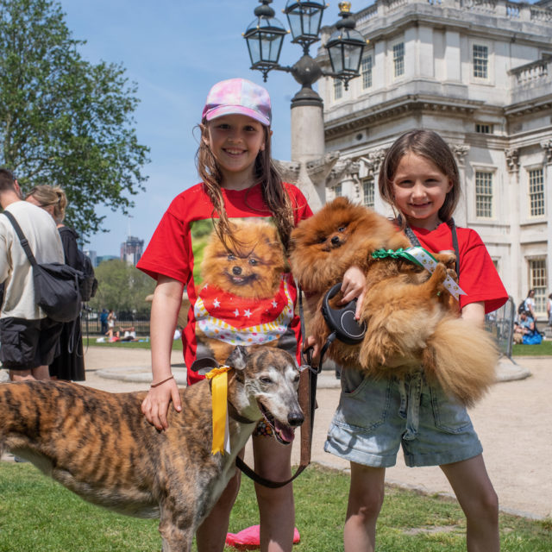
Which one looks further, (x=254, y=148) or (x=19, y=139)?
(x=19, y=139)

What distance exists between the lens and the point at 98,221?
4041 cm

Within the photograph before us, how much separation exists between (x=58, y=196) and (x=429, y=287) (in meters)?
5.30

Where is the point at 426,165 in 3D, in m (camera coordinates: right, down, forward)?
(0.78, -0.57, 3.62)

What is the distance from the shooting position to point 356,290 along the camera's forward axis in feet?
11.0

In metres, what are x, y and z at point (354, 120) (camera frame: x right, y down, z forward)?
(5.29, -10.43, 46.88)

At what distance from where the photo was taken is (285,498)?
358 cm

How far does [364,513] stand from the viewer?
3469 mm

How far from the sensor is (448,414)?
3375mm

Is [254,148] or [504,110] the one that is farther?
[504,110]

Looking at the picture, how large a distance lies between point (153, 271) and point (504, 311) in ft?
49.1

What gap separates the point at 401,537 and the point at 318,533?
1.88 feet

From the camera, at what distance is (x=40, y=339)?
6.41 meters

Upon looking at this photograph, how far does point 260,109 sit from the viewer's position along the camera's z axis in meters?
3.60

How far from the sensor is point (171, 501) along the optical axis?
10.3 feet

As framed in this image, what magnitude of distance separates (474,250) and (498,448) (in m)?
5.06

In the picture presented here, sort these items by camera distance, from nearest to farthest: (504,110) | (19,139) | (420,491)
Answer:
1. (420,491)
2. (19,139)
3. (504,110)

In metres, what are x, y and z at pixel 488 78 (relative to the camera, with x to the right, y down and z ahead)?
(14.35, -13.36, 47.22)

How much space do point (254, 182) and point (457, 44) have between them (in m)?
46.1

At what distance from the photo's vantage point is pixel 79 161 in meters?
38.1

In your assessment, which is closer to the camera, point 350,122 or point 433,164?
point 433,164

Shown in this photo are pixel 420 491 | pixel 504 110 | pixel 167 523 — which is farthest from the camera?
pixel 504 110

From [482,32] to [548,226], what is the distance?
14127 mm
